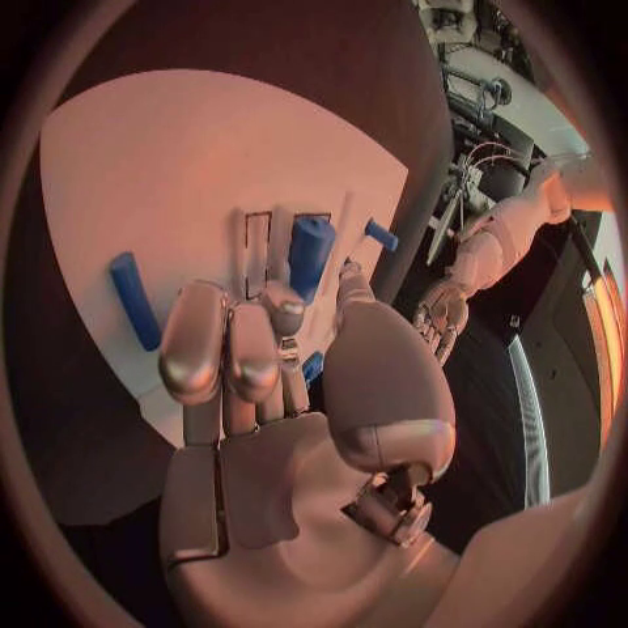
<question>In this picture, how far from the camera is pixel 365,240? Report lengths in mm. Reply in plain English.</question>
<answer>The estimated depth of pixel 365,240 from the camera is 239 millimeters.</answer>
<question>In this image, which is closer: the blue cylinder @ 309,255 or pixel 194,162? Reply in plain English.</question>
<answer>Between pixel 194,162 and the blue cylinder @ 309,255, the nearer to the camera turns out to be pixel 194,162.</answer>
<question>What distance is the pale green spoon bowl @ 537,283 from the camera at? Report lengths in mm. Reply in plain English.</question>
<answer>This photo doesn't show any pale green spoon bowl.</answer>
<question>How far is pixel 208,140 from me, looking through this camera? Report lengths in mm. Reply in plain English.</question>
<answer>Pixel 208,140 appears at a camera distance of 68 millimeters.</answer>
